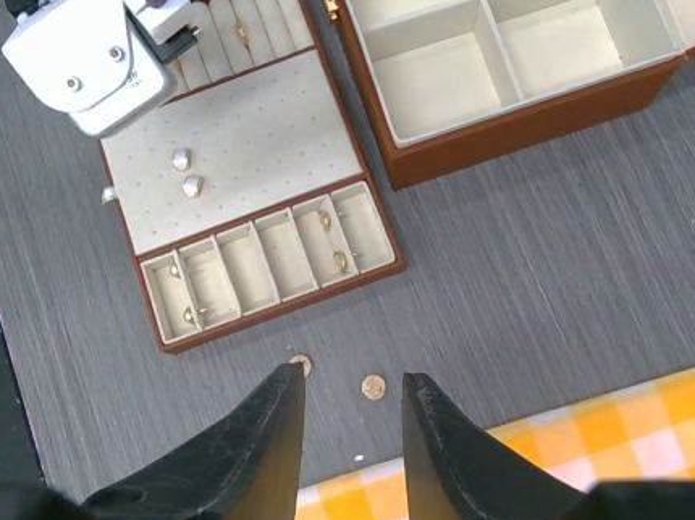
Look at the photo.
What's the camera depth reading for the grey table at (569, 276) in inches? Answer in JSON. Answer: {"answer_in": 15}
Estimate the true distance between the grey table at (569, 276) and the surface at (484, 130). [inches] Answer in JSON. Answer: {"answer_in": 4}
Taking 4 in as the threshold, is the surface at (551, 498) beyond it from the camera? Answer in JSON. Answer: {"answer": false}
How far from the camera would you say the open brown wooden compartment box at (521, 34) is in inches? Answer in JSON. Answer: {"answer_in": 16}
